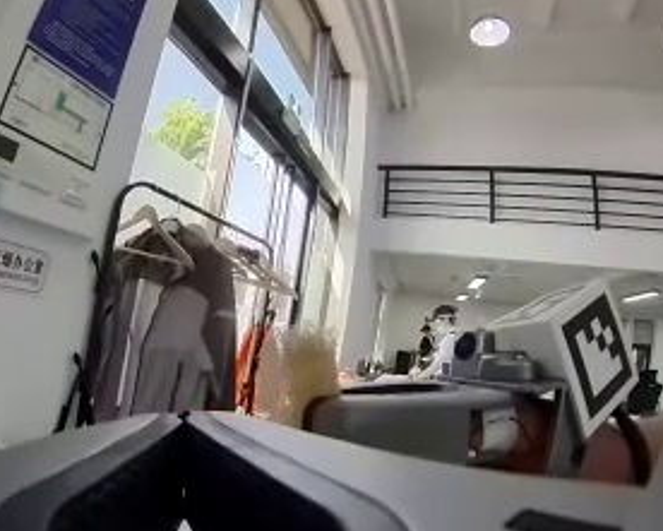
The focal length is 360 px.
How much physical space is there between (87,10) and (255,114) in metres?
1.591

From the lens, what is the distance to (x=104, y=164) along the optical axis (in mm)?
800

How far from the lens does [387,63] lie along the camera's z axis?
454.8cm

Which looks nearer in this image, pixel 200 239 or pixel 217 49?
pixel 200 239

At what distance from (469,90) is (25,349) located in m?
5.710

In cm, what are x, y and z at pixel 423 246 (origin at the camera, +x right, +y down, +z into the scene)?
(117.6, -23.3, 487.2)

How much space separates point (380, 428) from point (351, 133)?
4.454 meters

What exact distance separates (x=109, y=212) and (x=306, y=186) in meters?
2.533

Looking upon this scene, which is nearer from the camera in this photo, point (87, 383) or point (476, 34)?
point (87, 383)

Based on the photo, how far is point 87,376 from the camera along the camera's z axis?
31.66 inches

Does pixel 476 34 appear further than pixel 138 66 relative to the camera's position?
Yes

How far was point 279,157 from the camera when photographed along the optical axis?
267.4cm

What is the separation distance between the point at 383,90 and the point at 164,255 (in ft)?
15.810

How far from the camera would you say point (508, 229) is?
465.9cm

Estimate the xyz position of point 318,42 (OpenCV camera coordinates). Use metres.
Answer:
(0.006, -2.493, 3.768)

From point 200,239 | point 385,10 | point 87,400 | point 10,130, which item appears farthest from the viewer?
point 385,10

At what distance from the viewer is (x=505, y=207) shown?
468.6 cm

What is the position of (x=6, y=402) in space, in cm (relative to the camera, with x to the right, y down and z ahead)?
(-72.9, 36.4, 60.0)

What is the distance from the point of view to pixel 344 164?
4.282m

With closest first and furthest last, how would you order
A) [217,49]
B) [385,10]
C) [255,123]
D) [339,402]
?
[339,402]
[217,49]
[255,123]
[385,10]

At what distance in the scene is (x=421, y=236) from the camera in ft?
16.084

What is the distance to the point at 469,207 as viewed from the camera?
480.1 cm

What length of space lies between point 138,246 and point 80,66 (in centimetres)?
58.3
